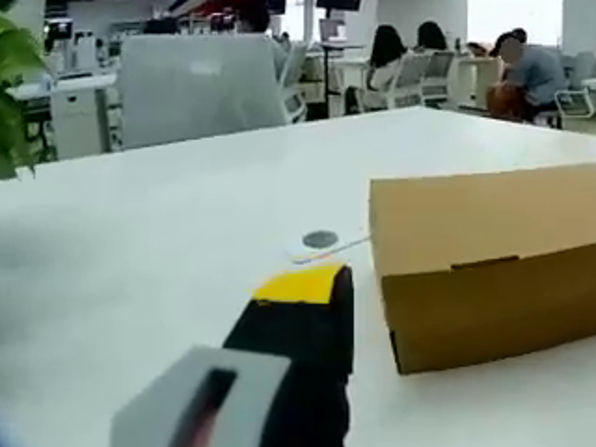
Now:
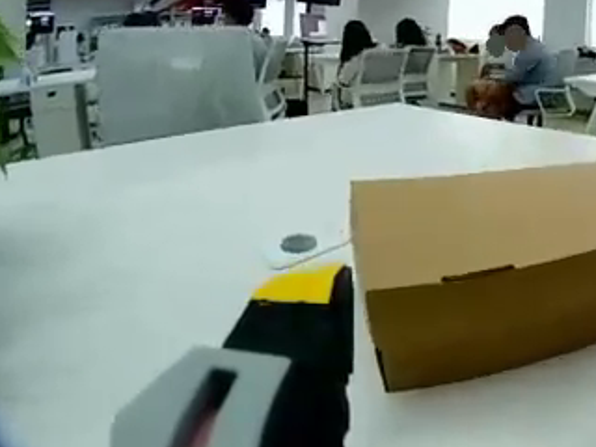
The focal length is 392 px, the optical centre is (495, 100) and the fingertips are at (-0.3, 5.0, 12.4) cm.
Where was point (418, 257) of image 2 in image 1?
[430, 249]
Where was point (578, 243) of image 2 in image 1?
[580, 236]
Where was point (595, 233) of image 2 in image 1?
out of view
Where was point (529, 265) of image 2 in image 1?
[533, 256]
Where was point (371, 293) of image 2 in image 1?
[387, 278]
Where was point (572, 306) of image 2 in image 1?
[576, 296]
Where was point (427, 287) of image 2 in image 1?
[437, 274]
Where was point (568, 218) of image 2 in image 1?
[575, 214]
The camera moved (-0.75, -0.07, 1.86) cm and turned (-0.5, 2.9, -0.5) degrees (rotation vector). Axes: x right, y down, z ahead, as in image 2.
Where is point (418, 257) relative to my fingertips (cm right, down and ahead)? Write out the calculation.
Same point in image 1: (430, 249)
Lens distortion: too large to triangulate
Depth ≈ 20.3 cm
Right of the camera ≈ -4.3 cm
Down from the camera ≈ 8.8 cm
From the fingertips = (right, down, depth) - fingertips = (-4.3, 8.8, 20.3) - (-0.3, 5.0, 12.4) = (-4.0, 3.8, 7.9) cm
If I closed now, would that point be between the fingertips? no
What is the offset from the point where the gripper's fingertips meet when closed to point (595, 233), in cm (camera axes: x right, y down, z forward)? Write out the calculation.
Same point in image 1: out of view, so can't triangulate
Depth ≈ 23.7 cm
Right of the camera ≈ 6.4 cm
Down from the camera ≈ 8.6 cm
From the fingertips = (right, down, depth) - fingertips = (6.4, 8.6, 23.7) - (-0.3, 5.0, 12.4) = (6.7, 3.6, 11.3) cm
If I closed now, would that point be between the fingertips? no
